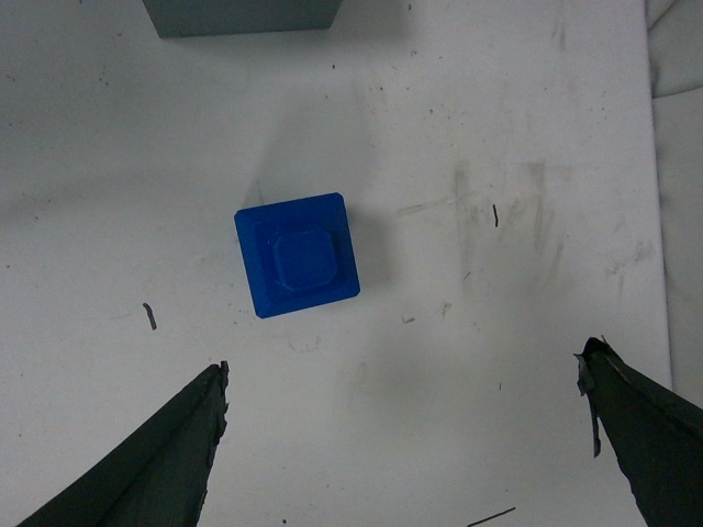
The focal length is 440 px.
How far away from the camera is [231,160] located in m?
0.233

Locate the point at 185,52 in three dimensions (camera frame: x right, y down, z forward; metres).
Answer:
(-0.085, -0.111, 0.222)

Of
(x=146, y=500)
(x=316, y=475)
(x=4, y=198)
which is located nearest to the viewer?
(x=146, y=500)

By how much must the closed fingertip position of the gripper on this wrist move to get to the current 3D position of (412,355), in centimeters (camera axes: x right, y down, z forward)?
(3.0, 3.2, 17.4)

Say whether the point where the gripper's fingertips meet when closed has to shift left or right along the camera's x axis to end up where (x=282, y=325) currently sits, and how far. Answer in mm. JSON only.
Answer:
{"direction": "left", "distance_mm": 47}

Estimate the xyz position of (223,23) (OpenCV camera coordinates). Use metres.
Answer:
(-0.063, -0.119, 0.211)

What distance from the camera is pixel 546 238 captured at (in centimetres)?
29.3

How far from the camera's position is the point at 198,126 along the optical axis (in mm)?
227

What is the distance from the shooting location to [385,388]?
0.272m

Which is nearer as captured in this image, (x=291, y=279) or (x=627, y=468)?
(x=627, y=468)

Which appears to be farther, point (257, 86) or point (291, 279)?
point (257, 86)

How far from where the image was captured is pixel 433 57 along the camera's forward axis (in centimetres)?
25.9

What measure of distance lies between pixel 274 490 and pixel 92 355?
129 mm

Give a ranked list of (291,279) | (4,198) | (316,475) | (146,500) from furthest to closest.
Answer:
(316,475), (4,198), (291,279), (146,500)

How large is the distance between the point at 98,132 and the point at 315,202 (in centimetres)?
12.2

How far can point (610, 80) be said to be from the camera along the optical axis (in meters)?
0.295

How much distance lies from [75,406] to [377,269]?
0.178 metres

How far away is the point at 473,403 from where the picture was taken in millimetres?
291

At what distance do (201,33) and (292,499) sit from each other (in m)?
0.265

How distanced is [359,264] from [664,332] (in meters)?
0.249

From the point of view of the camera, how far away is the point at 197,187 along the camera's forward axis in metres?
0.230

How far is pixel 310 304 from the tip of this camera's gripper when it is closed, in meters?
0.085

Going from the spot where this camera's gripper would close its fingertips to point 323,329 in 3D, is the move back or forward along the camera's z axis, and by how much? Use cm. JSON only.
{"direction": "forward", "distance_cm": 15.7}

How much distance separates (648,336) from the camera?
0.326m

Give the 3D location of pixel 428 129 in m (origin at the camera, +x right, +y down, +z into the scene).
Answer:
(0.046, -0.084, 0.263)

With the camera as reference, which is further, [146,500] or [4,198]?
[4,198]

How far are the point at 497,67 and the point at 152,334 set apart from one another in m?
0.257
